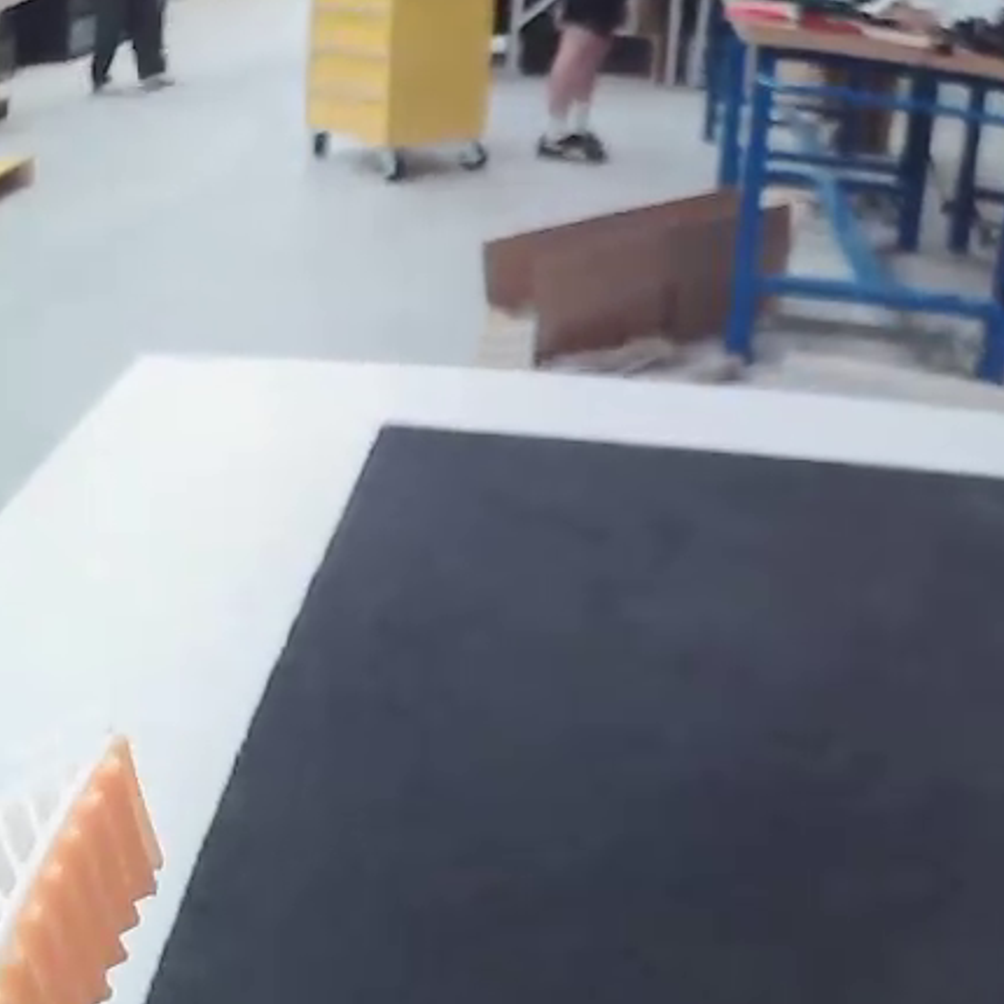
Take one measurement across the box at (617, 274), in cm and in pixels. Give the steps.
Physical size ~ 30.9 cm
Endpoints: (606, 216), (630, 340)
Size in pixels = sqrt((630 - 606)**2 + (340 - 216)**2) = 126 px
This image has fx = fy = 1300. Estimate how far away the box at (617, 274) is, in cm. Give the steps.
Distance = focal length * physical size / size in pixels = 1300 * 30.9 / 126 = 318.8 cm
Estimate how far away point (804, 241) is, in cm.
382.3
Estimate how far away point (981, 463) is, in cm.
98.8
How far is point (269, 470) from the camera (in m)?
0.88
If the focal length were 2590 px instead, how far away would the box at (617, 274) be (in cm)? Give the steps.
Distance = focal length * physical size / size in pixels = 2590 * 30.9 / 126 = 635.2 cm
